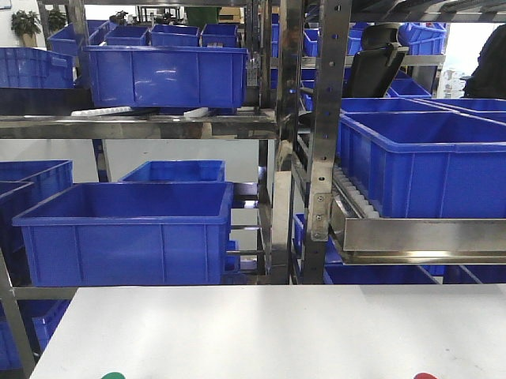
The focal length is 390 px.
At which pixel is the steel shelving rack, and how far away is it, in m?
(355, 239), 0.772 m
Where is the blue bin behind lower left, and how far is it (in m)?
(171, 170), 1.616 m
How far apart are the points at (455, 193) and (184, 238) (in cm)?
57.7
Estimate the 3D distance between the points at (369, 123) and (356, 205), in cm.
33.8
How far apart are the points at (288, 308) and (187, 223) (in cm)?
28.5
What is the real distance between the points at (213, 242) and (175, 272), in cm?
12.0
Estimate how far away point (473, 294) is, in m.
0.821
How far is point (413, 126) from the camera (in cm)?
116.9
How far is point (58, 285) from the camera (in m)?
0.925
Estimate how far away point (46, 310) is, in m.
1.490
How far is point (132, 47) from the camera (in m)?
1.126
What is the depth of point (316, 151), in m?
0.834
